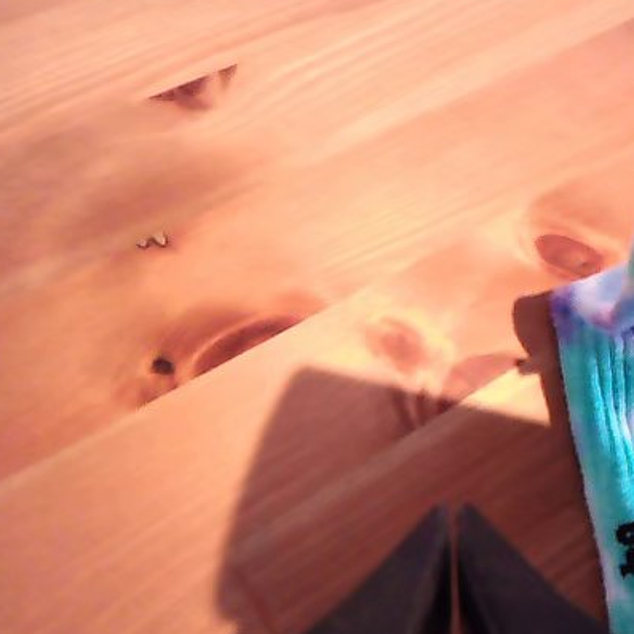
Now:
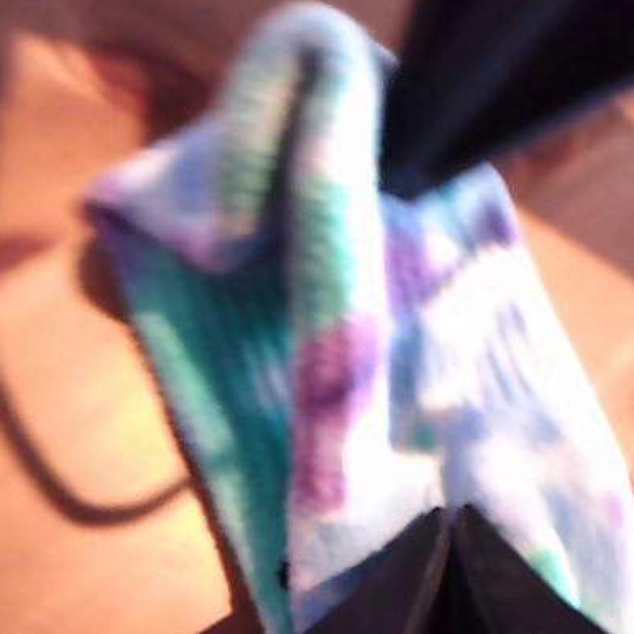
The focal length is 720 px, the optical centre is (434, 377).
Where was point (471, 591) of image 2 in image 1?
on the gripper
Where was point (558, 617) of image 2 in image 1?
on the gripper
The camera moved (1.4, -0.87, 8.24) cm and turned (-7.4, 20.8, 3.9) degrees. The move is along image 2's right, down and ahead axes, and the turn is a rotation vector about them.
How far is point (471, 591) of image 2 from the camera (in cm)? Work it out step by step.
Same point in image 1: it moves with the camera, so can't triangulate
Depth by eye ≈ 10.0 cm
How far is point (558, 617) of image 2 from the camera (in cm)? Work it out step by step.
Same point in image 1: it moves with the camera, so can't triangulate
Depth by eye ≈ 9.0 cm
